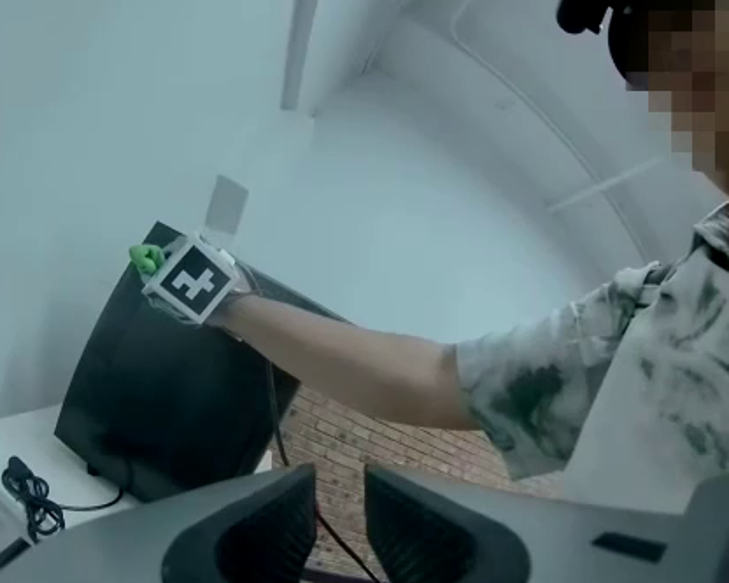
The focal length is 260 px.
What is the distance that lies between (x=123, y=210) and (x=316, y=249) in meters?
0.812

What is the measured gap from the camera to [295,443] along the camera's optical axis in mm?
1156

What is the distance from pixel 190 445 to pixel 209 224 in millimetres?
1005

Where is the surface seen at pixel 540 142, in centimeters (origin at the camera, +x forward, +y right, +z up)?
(170.2, 129.8, 112.7)

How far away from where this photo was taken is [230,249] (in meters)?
1.097

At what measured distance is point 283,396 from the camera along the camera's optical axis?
1.283ft

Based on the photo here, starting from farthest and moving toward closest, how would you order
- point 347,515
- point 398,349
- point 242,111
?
point 347,515 → point 242,111 → point 398,349

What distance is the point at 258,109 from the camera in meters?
0.974

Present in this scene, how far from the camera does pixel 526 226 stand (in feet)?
6.213

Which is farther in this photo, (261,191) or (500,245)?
(500,245)

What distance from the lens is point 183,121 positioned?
0.606 meters

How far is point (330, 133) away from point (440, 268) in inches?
39.22

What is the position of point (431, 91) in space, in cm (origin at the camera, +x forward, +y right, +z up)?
(177.9, 51.9, 150.3)

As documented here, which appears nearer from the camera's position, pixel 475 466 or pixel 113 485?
pixel 113 485

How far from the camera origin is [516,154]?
190.9 centimetres

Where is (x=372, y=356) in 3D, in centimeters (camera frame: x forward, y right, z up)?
(28.1, 0.9, -7.0)

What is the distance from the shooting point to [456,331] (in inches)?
56.77

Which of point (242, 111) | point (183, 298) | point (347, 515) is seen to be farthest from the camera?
point (347, 515)

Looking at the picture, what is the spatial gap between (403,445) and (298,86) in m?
1.895

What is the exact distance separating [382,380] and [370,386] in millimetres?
15

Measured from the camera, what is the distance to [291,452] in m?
1.138

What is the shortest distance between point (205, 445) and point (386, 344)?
33.8 centimetres

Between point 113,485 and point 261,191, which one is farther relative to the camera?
point 261,191
